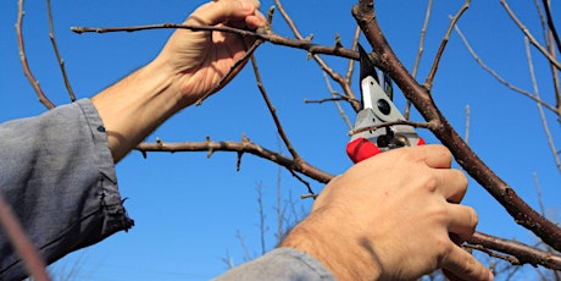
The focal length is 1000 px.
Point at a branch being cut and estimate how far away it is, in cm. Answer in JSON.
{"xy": [237, 31], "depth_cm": 111.7}
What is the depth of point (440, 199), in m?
0.893
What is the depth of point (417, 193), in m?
0.878
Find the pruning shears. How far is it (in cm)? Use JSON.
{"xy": [377, 117], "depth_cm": 102.0}
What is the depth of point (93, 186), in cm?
106.2
